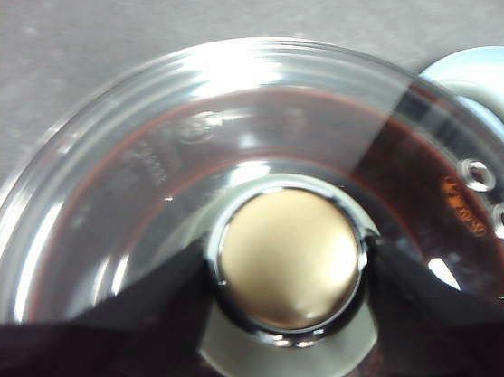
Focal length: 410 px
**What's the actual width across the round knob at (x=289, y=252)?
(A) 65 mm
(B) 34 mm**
(B) 34 mm

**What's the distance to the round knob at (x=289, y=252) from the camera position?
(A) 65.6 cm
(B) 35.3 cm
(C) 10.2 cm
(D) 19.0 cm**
(C) 10.2 cm

